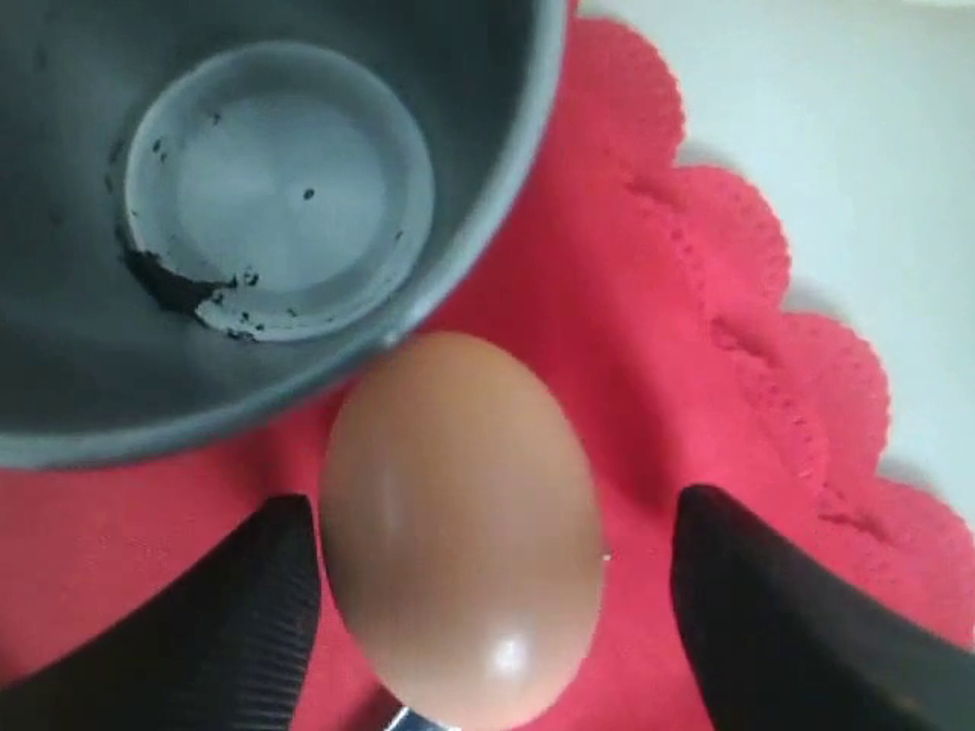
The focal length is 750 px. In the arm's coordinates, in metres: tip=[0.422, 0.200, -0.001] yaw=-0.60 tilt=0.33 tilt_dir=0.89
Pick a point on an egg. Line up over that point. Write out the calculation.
Egg: at (456, 518)
Going straight down, the gripper lands at: (494, 546)
Gap right in the image ≈ -0.007 m
Gap up in the image ≈ 0.011 m
Image right, in the arm's axes = (cos(yaw), sin(yaw)) = (cos(-0.60), sin(-0.60)) = (0.825, -0.565)
Image up, in the arm's axes = (-sin(yaw), cos(yaw)) = (0.565, 0.825)
Move = gap right · image right + gap up · image up = -0.007 · (0.825, -0.565) + 0.011 · (0.565, 0.825) = (0.000, 0.013) m
New position = tip + move = (0.422, 0.200) + (0.000, 0.013) = (0.422, 0.213) m
Distance to move = √(0.000² + 0.013²) = 0.013 m
Lined up to begin with (within 0.02 m)? 0.013 < 0.02, so yes
